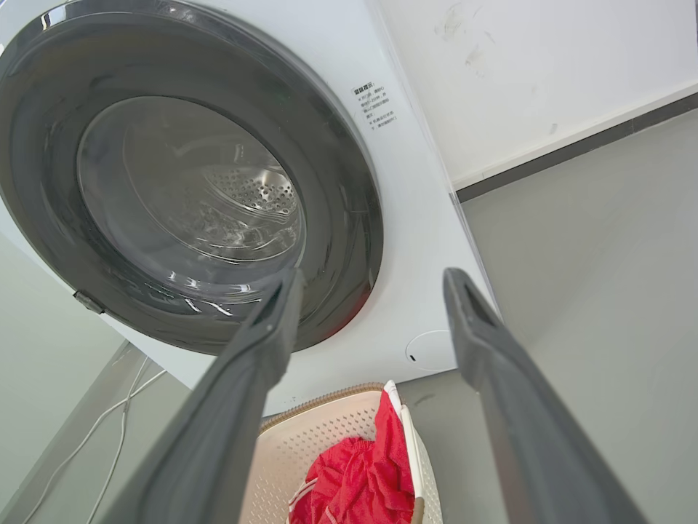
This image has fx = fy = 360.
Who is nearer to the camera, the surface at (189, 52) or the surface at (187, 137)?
The surface at (189, 52).
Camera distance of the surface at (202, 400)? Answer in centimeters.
7.2 centimetres.
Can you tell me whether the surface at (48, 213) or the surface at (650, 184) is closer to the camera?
The surface at (48, 213).
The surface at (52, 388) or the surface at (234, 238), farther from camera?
The surface at (52, 388).
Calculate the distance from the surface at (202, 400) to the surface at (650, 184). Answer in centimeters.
100.7 centimetres.
